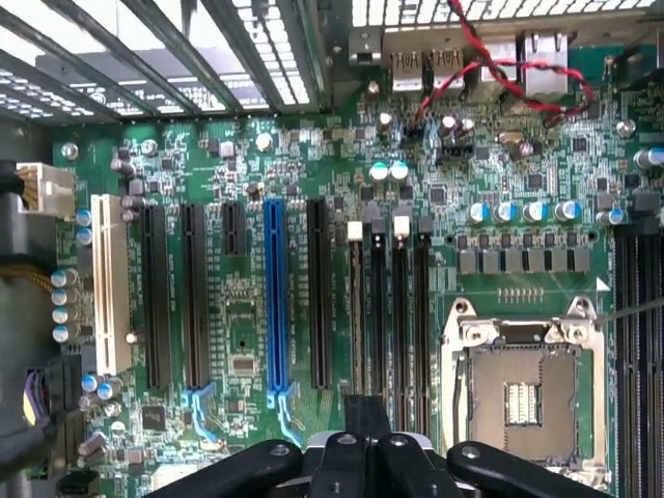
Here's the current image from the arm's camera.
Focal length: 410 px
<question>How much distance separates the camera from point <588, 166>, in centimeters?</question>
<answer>19.2 centimeters</answer>
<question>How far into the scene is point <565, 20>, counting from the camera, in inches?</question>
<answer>6.2 inches</answer>
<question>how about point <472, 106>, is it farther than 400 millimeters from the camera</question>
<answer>no</answer>
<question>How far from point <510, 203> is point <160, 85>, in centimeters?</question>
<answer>15.9 centimeters</answer>
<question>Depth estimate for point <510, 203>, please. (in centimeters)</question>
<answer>18.6 centimeters</answer>
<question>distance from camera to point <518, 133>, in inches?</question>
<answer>7.5 inches</answer>
